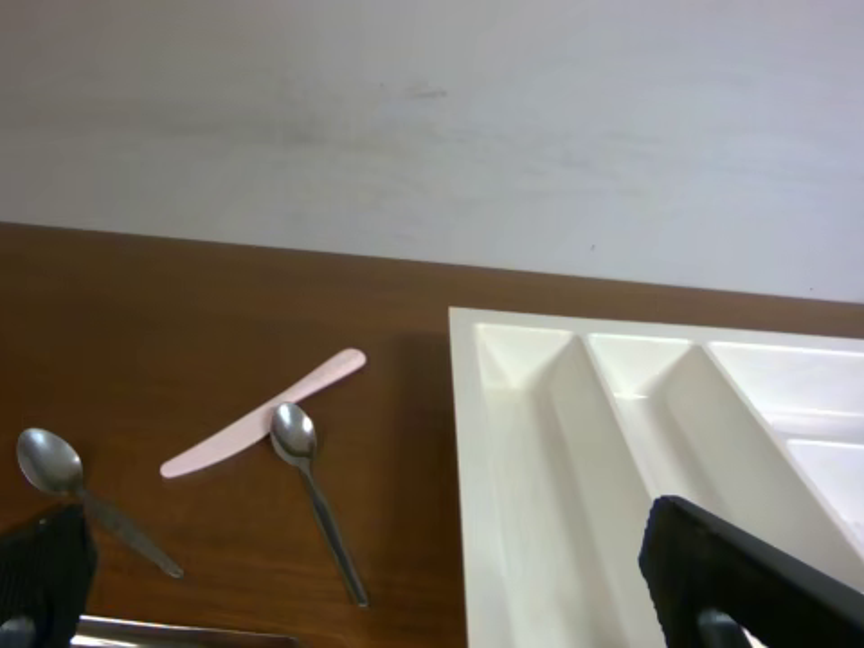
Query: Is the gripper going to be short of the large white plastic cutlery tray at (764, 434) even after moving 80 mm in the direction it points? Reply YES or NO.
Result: YES
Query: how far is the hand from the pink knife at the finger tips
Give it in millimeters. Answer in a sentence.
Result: From the end effector fingertips to the pink knife it is 284 mm.
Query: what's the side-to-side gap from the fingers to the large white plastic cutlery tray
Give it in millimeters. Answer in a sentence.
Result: The side-to-side move that centers the gripper on the large white plastic cutlery tray is 218 mm to the right.
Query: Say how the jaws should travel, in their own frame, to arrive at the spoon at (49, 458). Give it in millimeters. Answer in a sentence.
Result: Measured from the fingertips in the end effector's frame, the spoon at (49, 458) lies 178 mm to the left, 134 mm down and 184 mm forward.
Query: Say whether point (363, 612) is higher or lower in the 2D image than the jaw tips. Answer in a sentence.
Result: In the 2D image, point (363, 612) appears lower than the jaw tips.
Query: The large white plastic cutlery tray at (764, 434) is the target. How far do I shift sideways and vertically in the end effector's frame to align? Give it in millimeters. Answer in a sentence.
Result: The alignment correction needed for the large white plastic cutlery tray at (764, 434) in the gripper's frame is 218 mm to the right and 125 mm down.
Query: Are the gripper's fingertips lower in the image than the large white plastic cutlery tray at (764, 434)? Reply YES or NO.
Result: YES.
